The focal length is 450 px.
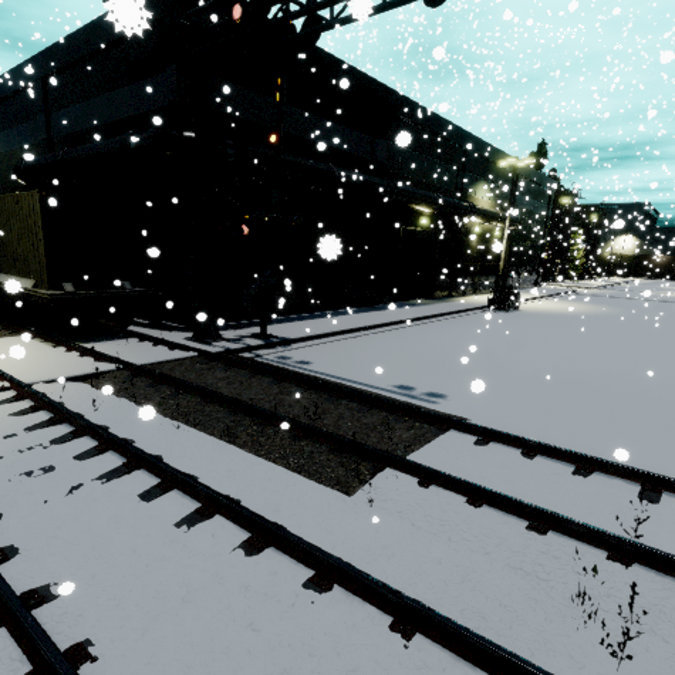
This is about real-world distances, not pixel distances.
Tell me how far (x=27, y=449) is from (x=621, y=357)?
684 inches

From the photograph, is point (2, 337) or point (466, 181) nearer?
point (2, 337)

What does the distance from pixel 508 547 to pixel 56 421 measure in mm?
6956

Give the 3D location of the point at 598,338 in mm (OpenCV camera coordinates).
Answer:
(11158, 156, 19838)

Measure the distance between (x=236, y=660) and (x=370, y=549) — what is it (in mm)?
1737

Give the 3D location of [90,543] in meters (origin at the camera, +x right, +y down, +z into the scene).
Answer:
(-2.50, 2.09, 4.39)

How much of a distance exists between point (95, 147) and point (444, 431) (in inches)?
623

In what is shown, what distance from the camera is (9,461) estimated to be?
5.97 metres

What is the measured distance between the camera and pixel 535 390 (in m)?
11.5

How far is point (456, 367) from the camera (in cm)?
1344

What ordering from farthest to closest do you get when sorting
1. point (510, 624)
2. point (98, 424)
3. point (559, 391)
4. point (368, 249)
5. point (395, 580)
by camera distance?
point (368, 249) > point (559, 391) > point (98, 424) > point (395, 580) > point (510, 624)

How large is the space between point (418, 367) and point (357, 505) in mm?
7950

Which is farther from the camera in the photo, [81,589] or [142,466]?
[142,466]

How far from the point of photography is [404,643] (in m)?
3.44

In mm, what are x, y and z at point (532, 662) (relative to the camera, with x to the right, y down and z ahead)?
(1370, 2304, 3105)

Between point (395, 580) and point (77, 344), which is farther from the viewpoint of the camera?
point (77, 344)

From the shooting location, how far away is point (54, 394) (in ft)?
28.3

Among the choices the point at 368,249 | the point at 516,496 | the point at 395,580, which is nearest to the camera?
the point at 395,580

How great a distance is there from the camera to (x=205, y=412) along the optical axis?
8.32 m

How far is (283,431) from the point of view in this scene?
7.65 metres

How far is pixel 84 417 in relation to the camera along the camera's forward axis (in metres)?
7.59

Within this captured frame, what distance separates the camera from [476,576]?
4.36m

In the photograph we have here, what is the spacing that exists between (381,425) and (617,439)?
4.36 m
